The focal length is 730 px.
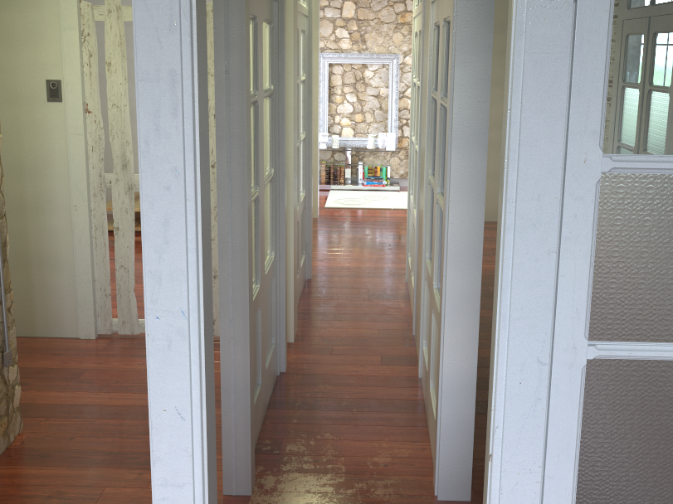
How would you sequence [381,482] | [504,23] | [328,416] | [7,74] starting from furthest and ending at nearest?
1. [504,23]
2. [7,74]
3. [328,416]
4. [381,482]

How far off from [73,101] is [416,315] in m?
2.48

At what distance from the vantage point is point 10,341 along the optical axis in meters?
3.50

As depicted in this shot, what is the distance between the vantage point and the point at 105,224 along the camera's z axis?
15.2ft

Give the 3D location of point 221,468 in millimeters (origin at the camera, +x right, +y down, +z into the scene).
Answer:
(-509, 956, 3365)

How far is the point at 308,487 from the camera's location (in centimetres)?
323

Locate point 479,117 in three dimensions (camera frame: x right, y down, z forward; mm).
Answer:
(535, -504, 2705)

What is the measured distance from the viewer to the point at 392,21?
9.51 meters

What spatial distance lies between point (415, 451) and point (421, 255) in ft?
3.63

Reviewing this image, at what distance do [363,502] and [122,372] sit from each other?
1826 millimetres

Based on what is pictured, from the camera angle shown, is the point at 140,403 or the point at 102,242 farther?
the point at 102,242

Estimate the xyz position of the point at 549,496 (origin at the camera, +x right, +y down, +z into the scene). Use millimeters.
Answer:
(504, 574, 1772)

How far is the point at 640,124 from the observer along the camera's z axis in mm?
1544

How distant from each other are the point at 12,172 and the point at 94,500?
2.29 m

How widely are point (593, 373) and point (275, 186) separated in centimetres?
253

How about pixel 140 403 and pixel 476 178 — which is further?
pixel 140 403

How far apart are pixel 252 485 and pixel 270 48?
6.82 feet

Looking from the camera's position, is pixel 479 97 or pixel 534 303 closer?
pixel 534 303

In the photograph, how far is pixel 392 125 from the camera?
9801mm

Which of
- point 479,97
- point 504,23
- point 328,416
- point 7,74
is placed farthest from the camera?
point 504,23

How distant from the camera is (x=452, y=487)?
3.12 metres

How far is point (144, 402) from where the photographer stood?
156 inches

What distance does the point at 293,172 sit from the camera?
4.46 metres
